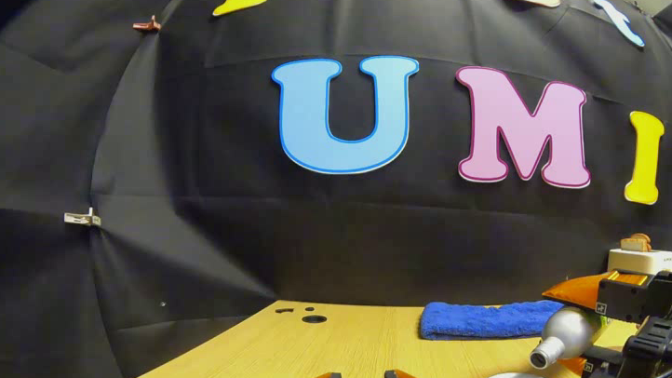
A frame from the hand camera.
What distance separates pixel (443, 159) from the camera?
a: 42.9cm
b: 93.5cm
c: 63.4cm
c

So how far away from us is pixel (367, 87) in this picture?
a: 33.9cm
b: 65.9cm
b

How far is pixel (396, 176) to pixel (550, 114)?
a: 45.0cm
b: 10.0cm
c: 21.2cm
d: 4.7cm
a

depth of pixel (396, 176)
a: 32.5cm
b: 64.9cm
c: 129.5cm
b

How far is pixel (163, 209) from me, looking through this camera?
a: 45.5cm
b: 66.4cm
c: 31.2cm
b

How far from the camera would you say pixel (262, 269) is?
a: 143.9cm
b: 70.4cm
b

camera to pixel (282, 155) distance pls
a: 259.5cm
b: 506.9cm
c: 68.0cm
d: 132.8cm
c

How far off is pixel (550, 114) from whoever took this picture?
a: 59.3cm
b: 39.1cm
a

